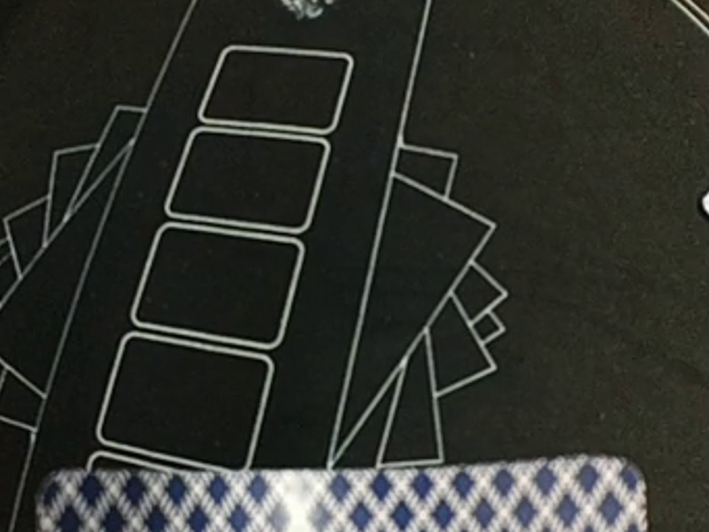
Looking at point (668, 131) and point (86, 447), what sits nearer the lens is point (86, 447).
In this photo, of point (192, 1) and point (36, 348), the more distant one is point (192, 1).
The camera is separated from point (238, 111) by twenty-two centimetres.
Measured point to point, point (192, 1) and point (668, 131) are seventeen centimetres apart.
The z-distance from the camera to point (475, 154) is twenty-one centimetres.
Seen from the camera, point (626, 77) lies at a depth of twenty-two centimetres.
